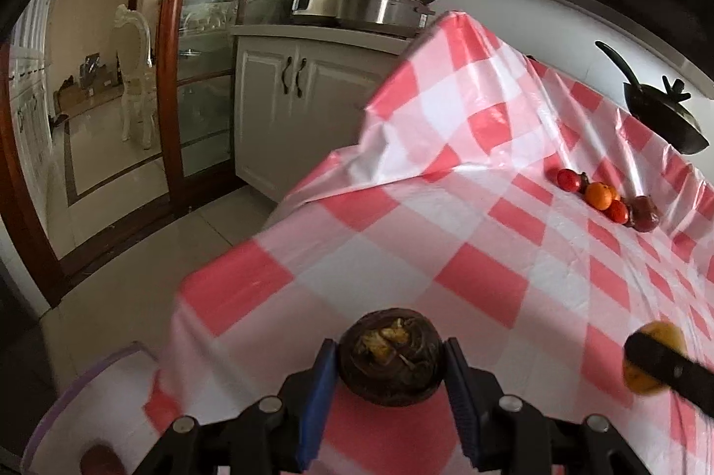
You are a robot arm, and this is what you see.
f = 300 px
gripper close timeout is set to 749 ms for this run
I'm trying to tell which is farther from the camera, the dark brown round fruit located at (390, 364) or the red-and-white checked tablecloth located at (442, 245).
The red-and-white checked tablecloth

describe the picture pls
A gripper holds a dark round item over a table with a checked cloth in a kitchen, with a few small colourful items further back and a doorway on the left.

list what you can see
gripper, checked cloth, small fruits or vegetables, black pan, metal pot, white cabinet, chair

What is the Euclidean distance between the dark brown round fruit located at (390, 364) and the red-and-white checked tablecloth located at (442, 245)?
12.6cm

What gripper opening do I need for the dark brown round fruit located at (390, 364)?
3.8cm

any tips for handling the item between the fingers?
grip gently around its sides, don't squeeze hard

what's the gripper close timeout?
749 ms

